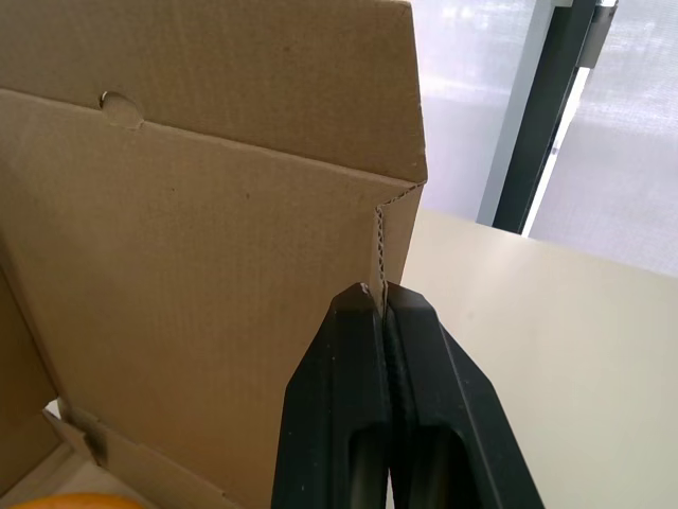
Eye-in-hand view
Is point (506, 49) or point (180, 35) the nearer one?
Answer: point (180, 35)
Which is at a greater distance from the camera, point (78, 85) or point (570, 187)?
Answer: point (570, 187)
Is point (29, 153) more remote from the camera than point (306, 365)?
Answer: yes
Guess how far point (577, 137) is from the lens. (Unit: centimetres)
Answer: 63.9
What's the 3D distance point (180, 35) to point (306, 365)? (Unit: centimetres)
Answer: 7.8
